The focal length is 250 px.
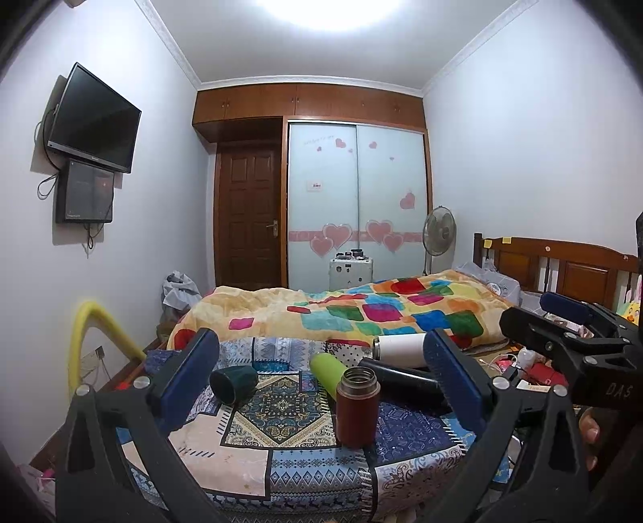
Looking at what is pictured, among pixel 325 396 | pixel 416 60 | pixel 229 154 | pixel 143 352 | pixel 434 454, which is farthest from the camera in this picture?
pixel 229 154

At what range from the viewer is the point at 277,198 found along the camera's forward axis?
286.5 centimetres

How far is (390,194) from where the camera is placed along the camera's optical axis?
2372 mm

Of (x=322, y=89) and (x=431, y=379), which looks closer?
(x=431, y=379)

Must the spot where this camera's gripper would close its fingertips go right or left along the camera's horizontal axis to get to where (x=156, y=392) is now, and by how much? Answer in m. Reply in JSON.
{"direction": "left", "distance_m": 0.055}

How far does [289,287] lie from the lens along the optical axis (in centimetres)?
239.2

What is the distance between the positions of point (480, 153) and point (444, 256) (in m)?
1.041

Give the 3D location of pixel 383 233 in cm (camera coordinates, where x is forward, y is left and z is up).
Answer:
(240.3, -60.7, 24.9)

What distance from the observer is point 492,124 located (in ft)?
4.278

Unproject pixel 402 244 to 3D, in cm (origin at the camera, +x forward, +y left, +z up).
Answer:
(242.4, -81.2, 14.5)

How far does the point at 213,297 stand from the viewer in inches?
38.33

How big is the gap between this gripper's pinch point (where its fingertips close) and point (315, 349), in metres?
0.646

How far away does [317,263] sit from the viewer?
2.394 m

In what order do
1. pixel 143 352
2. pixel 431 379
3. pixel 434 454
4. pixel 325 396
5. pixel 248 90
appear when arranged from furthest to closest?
pixel 248 90 > pixel 143 352 > pixel 325 396 > pixel 431 379 > pixel 434 454

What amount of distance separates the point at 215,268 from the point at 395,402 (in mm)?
2900

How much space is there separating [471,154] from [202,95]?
274.6 centimetres

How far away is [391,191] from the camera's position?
236.9 cm

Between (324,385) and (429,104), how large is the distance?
9.331ft

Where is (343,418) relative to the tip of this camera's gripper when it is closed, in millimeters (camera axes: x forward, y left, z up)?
(154, -29, -181)

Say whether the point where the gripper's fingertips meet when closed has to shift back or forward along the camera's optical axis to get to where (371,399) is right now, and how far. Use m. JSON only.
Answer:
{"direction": "forward", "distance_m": 0.146}

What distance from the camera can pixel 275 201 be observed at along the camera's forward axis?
2867 millimetres

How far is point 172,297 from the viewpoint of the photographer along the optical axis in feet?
5.325

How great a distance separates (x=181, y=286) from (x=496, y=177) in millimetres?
2533

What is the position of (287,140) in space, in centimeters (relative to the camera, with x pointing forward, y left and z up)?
(222.2, 34.0, 116.8)

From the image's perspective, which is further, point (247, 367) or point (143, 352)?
point (143, 352)

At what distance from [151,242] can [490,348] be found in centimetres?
220.2

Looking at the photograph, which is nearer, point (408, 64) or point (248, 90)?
point (408, 64)
